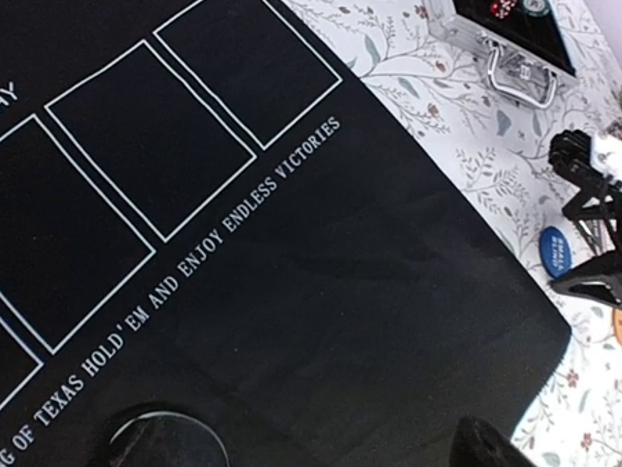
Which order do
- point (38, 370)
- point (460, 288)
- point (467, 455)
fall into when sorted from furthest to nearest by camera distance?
point (460, 288)
point (38, 370)
point (467, 455)

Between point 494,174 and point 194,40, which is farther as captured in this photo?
point 494,174

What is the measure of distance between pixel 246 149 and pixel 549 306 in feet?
0.82

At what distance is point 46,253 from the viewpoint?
19.3cm

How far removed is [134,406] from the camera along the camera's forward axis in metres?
0.20

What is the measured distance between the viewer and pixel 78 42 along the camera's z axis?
22.2cm

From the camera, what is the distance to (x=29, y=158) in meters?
0.20

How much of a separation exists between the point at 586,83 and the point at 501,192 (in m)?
0.32

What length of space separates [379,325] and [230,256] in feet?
0.31

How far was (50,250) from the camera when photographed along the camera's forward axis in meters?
0.19

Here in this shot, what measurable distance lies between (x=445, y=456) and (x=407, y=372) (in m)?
0.06

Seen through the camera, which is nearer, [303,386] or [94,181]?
[94,181]

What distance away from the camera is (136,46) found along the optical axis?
0.24m

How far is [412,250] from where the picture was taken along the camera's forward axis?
28.8 cm

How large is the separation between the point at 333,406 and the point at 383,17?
0.30 m

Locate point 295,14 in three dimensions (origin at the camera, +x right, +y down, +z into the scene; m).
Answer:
(-0.010, -0.143, 0.285)

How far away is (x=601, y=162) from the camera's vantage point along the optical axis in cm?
27.7

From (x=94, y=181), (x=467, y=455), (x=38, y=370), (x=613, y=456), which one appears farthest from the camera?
(x=613, y=456)

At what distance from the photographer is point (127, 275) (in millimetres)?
209

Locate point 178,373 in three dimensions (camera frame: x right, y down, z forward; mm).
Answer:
(-61, 66, 209)

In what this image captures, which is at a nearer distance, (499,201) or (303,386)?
(303,386)

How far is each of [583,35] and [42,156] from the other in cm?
71.9

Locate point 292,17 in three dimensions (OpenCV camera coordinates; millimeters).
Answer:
(-12, -140, 284)
